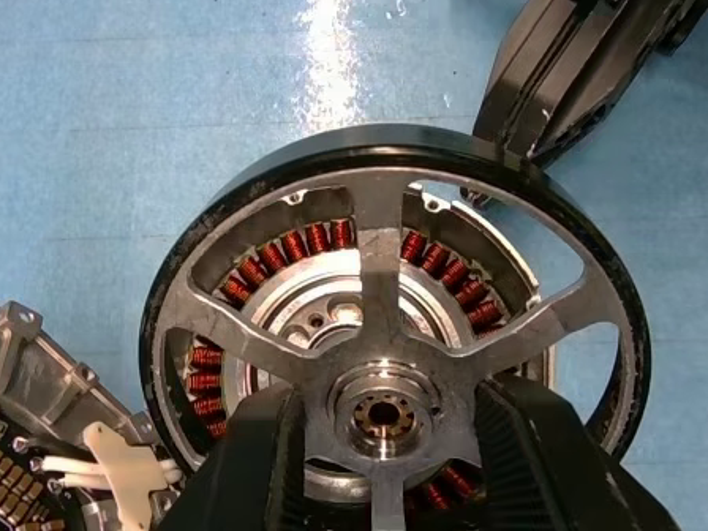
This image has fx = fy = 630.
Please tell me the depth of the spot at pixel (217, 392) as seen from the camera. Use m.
0.110 m.
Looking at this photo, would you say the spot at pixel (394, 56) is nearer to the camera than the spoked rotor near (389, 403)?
No.
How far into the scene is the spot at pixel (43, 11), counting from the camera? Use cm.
20.3 cm.
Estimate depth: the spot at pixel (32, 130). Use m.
0.191 m.
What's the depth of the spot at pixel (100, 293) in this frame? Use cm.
17.6 cm.
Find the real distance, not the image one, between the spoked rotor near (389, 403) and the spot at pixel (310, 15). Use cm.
14.8 cm.
